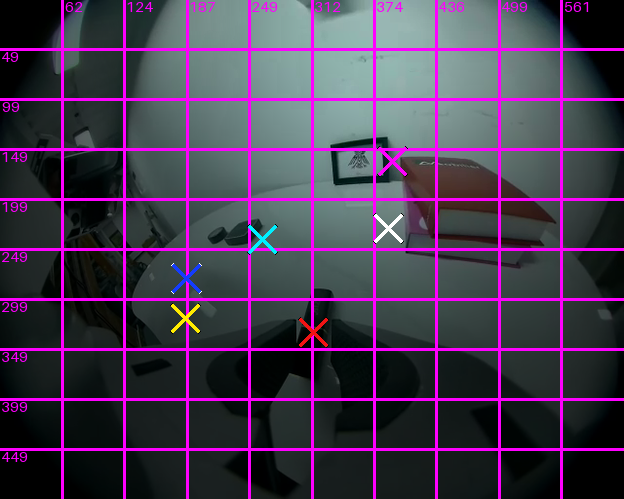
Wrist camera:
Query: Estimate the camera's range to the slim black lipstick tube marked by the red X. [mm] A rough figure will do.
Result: Looks like 95 mm.
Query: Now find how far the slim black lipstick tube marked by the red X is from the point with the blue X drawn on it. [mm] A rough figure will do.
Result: About 298 mm, straight-line.
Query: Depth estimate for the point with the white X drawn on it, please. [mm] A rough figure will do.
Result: I'd say 206 mm.
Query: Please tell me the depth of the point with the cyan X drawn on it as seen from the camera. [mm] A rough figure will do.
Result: About 273 mm.
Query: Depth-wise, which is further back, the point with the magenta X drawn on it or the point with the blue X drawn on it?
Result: The farther one is the point with the magenta X drawn on it.
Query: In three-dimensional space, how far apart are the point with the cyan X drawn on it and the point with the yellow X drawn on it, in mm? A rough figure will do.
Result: 186 mm or so.
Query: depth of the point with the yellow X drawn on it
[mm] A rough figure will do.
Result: About 165 mm from the camera.
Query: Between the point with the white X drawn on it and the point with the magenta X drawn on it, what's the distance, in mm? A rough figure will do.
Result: roughly 252 mm
